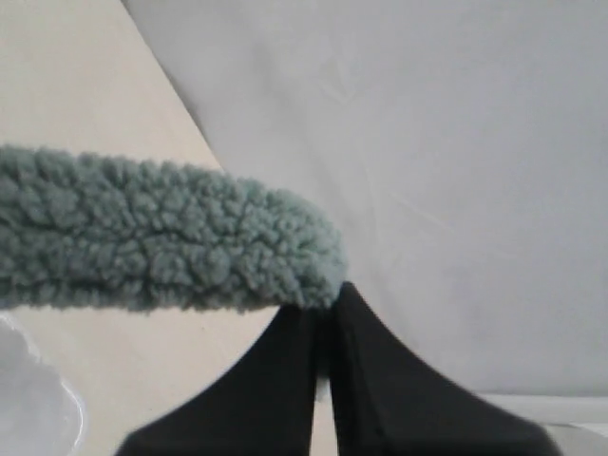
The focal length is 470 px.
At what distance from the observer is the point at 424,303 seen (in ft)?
1.887

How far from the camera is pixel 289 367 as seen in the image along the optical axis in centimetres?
7.7

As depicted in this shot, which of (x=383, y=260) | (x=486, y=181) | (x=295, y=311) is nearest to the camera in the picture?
(x=295, y=311)

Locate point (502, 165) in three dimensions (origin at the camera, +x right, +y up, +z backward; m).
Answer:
(0.192, 0.042, -0.454)

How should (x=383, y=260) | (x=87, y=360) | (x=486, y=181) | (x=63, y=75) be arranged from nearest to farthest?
(x=87, y=360), (x=63, y=75), (x=486, y=181), (x=383, y=260)

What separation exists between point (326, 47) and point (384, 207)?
0.599 feet

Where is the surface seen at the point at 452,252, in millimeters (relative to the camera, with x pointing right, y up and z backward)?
(167, -48, -523)

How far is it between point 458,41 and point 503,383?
435 millimetres

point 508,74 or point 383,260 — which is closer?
point 508,74

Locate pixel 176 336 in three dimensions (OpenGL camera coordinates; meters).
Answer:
(-0.116, -0.117, -0.431)

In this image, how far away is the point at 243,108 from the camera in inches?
20.19

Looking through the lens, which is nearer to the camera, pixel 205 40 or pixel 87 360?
pixel 87 360

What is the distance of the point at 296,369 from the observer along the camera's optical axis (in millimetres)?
76

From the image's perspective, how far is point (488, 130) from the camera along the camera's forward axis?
1.446 ft

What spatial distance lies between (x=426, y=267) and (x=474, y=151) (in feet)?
0.508

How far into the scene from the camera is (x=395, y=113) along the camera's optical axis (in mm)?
462

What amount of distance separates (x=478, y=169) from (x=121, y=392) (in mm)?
376

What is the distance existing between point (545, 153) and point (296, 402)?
43.9cm

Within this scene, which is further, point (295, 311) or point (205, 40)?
point (205, 40)

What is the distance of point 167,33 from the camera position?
496 mm

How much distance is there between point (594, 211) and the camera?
0.448 m

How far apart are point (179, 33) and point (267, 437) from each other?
19.77 inches

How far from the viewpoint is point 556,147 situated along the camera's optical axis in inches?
16.90
